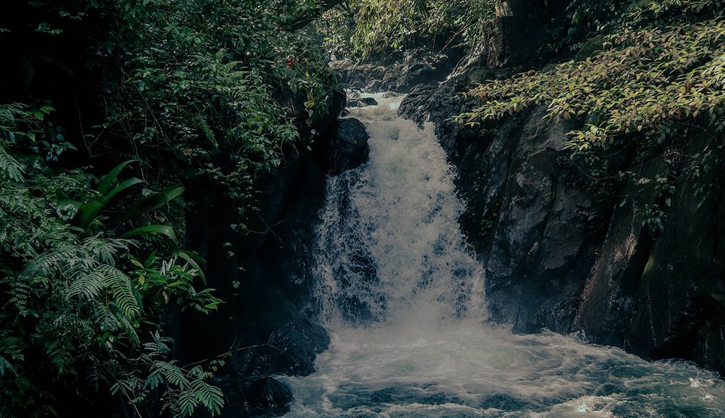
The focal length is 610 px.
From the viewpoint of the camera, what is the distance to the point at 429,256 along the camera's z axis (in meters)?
12.6

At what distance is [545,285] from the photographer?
425 inches

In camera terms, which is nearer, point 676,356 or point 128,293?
point 128,293

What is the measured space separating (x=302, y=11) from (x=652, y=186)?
19.0ft

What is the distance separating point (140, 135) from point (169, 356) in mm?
3652

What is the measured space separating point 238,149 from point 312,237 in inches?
238

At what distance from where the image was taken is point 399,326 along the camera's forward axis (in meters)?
11.9

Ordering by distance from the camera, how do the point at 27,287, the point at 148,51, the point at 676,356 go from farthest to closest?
the point at 676,356 → the point at 148,51 → the point at 27,287

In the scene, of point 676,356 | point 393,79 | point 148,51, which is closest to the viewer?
point 148,51

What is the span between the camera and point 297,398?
28.7 ft

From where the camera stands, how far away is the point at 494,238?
1172 centimetres

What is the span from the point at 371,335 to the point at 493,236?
3.06 metres

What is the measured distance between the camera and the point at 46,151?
4.26m

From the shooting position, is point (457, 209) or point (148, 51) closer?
point (148, 51)

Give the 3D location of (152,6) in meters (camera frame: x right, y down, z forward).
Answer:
(-1.76, -1.70, 5.09)

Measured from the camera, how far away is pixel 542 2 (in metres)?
13.2

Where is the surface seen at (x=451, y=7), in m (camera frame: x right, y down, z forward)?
(2.26, -5.12, 15.25)

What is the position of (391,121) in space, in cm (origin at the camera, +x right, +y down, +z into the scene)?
(72, -220, 1510)

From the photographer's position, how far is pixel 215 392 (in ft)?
11.0

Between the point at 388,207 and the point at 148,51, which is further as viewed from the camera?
the point at 388,207

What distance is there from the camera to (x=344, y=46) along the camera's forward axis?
18.8 m

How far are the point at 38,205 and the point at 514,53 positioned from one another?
11.8 meters

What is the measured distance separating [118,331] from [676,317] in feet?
24.9
